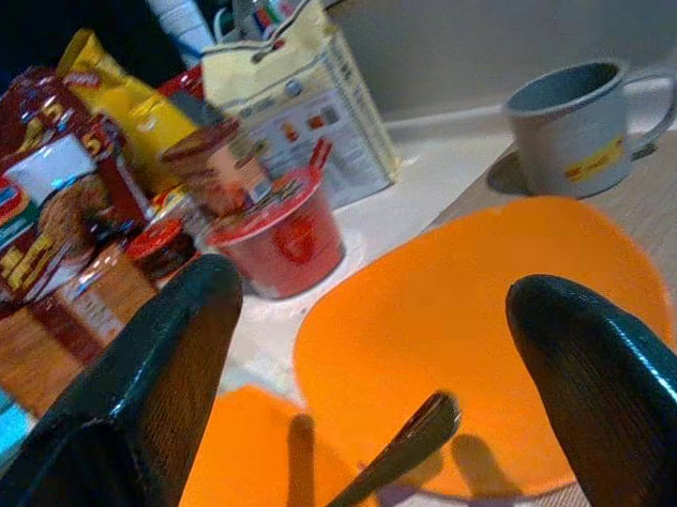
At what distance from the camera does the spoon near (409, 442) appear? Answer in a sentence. The camera is separated from the spoon near (409, 442) by 15.8 centimeters.
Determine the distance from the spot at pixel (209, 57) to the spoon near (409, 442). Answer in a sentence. distance from the spot at pixel (209, 57) to the spoon near (409, 442) is roughly 47.9 centimeters
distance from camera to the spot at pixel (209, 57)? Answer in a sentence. The z-distance from the camera to the spot at pixel (209, 57) is 49.6 centimeters.
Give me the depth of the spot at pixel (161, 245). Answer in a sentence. The camera is separated from the spot at pixel (161, 245) by 42.2 centimeters.
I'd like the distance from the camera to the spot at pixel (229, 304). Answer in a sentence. The distance between the lens and the spot at pixel (229, 304) is 9.5 centimeters.
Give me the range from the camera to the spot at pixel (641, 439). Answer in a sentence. In camera coordinates, the spot at pixel (641, 439) has a depth of 6.1 centimeters.
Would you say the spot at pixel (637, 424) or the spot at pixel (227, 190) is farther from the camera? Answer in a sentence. Seen from the camera, of the spot at pixel (637, 424) and the spot at pixel (227, 190) the further one is the spot at pixel (227, 190).
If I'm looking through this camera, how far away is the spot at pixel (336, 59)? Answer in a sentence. From the viewpoint of this photo, the spot at pixel (336, 59) is 45.7 centimeters away.
